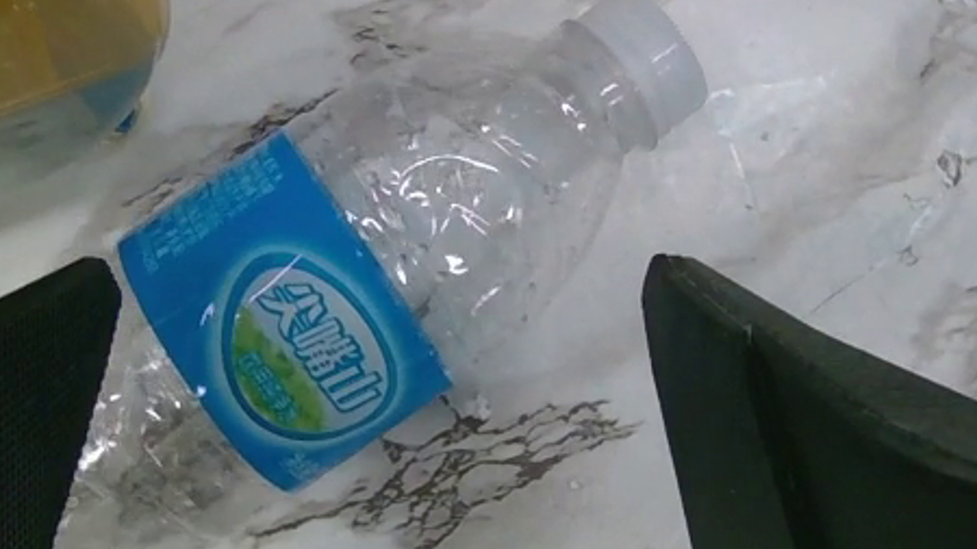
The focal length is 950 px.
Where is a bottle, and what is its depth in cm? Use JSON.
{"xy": [335, 278], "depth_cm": 16.8}
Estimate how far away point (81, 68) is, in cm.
13.4
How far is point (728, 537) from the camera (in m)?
0.114
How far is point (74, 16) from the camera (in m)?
0.117
